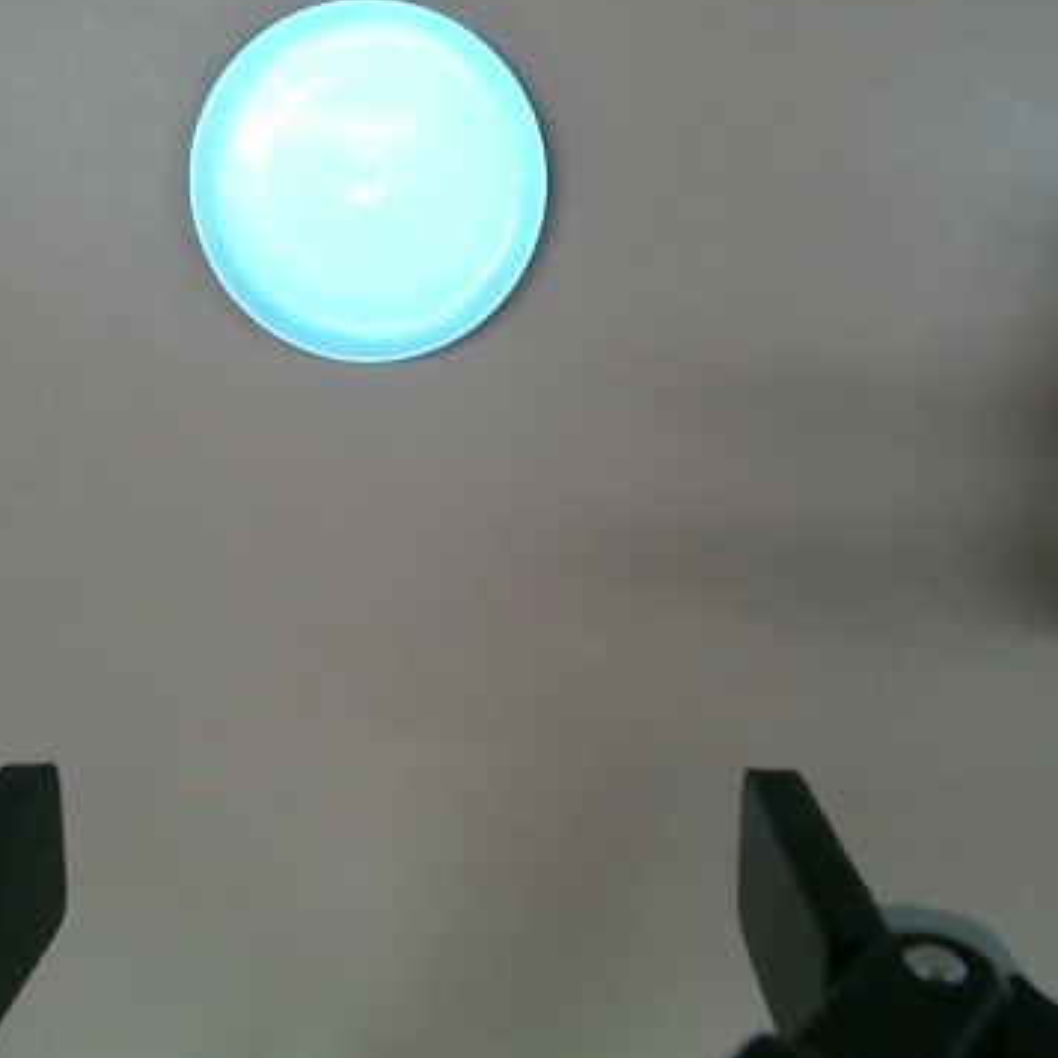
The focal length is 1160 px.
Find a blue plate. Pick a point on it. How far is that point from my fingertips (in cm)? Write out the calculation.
Where the fingertips would meet: at (400, 834), depth ≈ 16.4 cm
Blue plate: at (367, 141), depth ≈ 60.1 cm
Forward = object depth - fingertip depth = 60.1 - 16.4 = 43.7 cm
Right of the fingertips ≈ -4.5 cm
Down from the fingertips ≈ -19.7 cm
Total distance = sqrt(forward^2 + right^2 + down^2) = sqrt(43.7^2 + (-4.5)^2 + (-19.7)^2) = 48.1 cm
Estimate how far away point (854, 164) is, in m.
0.600
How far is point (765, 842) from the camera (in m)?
0.140
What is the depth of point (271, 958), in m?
0.688
